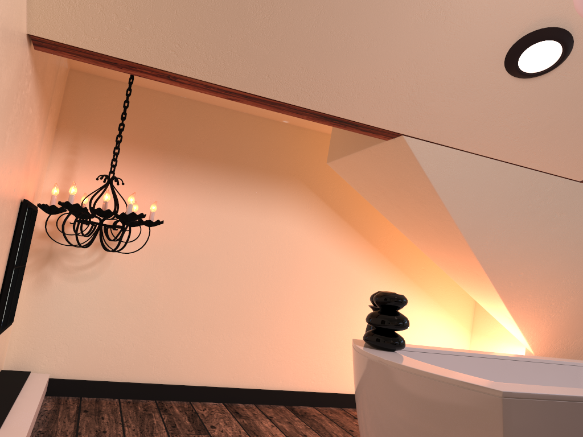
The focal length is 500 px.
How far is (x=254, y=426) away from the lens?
2885 millimetres

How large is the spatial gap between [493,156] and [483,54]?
63cm

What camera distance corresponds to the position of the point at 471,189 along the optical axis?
250 cm

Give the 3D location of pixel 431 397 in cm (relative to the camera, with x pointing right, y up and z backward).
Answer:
(39, -45, -141)

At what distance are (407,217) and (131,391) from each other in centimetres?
196

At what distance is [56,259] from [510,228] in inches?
101

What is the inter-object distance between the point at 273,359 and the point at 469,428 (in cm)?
219

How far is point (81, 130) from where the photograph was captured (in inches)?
119

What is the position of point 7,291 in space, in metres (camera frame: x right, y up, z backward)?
(-1.28, -0.24, -2.28)

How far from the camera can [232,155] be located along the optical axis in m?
3.34

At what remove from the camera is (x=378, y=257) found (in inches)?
146

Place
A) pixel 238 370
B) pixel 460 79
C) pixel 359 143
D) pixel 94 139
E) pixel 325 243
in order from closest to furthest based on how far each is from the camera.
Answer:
pixel 460 79
pixel 359 143
pixel 94 139
pixel 238 370
pixel 325 243

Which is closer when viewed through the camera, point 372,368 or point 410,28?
point 372,368

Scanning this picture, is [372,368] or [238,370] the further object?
[238,370]

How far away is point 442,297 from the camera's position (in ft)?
12.8

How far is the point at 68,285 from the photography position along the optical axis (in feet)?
9.71

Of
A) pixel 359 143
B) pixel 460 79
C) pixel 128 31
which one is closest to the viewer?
pixel 128 31

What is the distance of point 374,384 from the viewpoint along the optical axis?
1627 millimetres

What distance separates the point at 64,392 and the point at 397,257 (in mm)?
2391

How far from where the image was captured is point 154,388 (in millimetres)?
3121

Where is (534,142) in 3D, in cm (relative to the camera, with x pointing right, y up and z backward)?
(112, 45, -234)

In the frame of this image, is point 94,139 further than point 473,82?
Yes

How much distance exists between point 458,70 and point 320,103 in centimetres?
55
